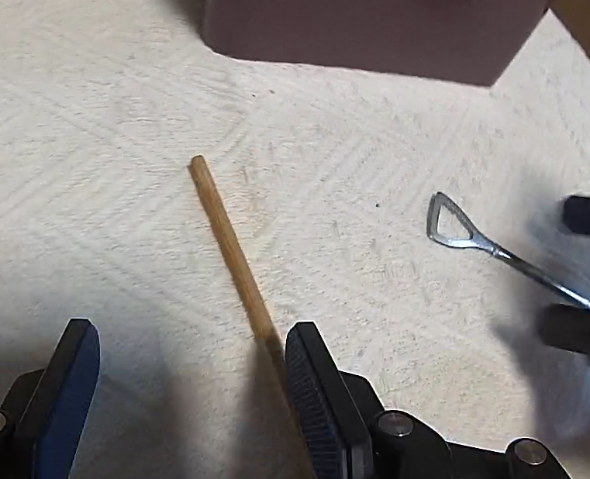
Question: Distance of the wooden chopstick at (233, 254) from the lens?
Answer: 0.152 m

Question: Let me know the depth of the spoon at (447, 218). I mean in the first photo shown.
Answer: 0.193 m

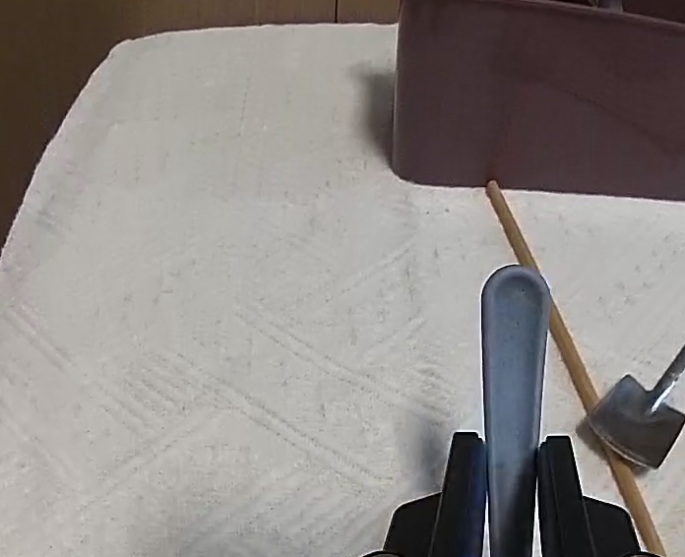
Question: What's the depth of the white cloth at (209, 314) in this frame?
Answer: 0.247 m

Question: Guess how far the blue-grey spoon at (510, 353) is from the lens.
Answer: 0.119 m

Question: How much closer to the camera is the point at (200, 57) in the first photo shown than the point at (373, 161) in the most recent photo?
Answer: 0.124 m

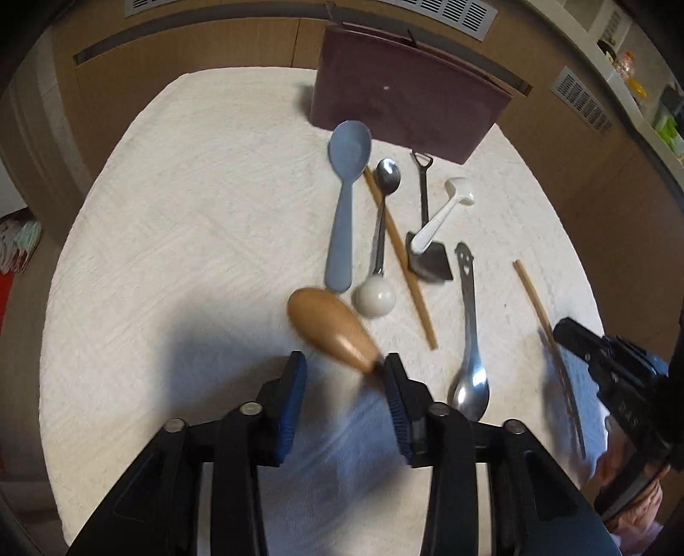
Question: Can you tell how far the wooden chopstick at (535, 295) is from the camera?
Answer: 0.187 m

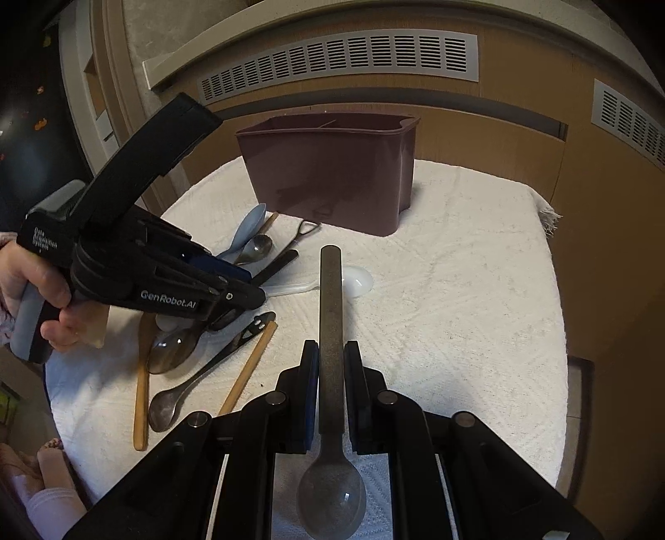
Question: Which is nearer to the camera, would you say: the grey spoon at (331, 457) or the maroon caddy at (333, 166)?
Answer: the grey spoon

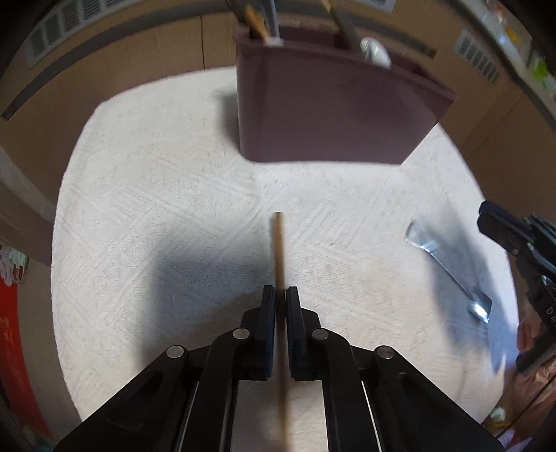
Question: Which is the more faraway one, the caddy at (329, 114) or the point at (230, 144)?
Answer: the point at (230, 144)

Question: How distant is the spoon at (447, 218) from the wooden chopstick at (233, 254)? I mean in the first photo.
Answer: 0.094 m

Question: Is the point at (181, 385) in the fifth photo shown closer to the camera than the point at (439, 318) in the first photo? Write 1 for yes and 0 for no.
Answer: 1

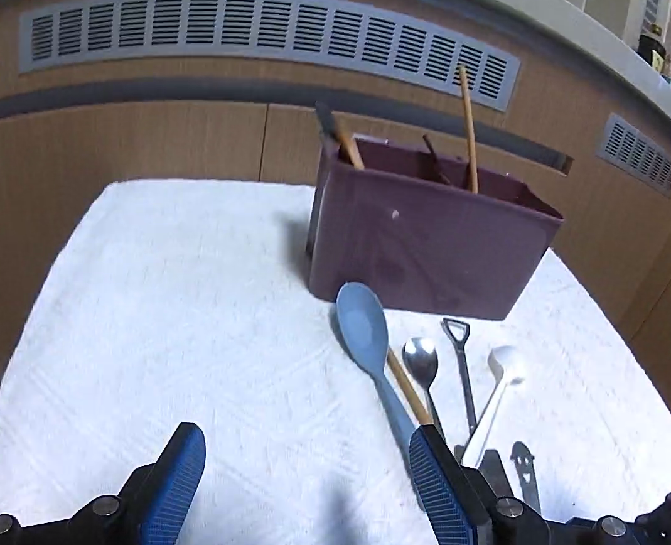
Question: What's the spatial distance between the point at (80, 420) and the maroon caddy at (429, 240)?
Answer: 0.242 m

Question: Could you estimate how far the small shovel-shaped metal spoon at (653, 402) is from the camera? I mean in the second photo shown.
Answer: 0.209 m

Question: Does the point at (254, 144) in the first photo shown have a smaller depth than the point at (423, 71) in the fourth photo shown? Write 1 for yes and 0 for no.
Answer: 1

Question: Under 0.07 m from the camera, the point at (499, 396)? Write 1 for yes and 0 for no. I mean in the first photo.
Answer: 0

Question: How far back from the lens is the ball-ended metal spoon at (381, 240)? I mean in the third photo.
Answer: 0.171 m

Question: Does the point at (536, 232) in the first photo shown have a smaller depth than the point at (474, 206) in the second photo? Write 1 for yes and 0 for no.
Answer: 1

